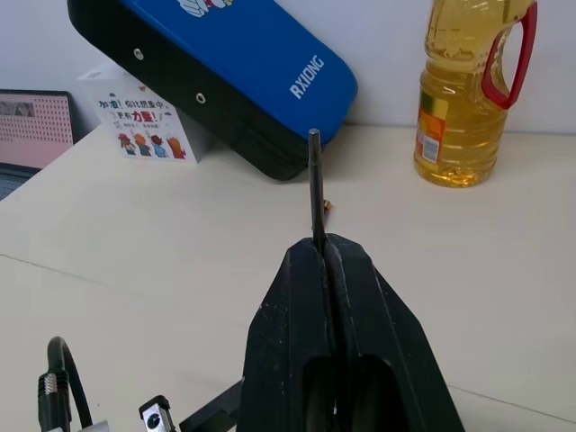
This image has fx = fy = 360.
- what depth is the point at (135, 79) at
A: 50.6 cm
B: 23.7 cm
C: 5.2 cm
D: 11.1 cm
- A
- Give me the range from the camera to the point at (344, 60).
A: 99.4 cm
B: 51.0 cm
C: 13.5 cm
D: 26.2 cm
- B
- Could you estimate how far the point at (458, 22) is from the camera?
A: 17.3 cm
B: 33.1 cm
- B
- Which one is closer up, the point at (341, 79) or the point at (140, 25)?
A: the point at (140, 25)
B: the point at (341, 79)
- A
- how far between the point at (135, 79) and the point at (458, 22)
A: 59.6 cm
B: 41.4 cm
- B
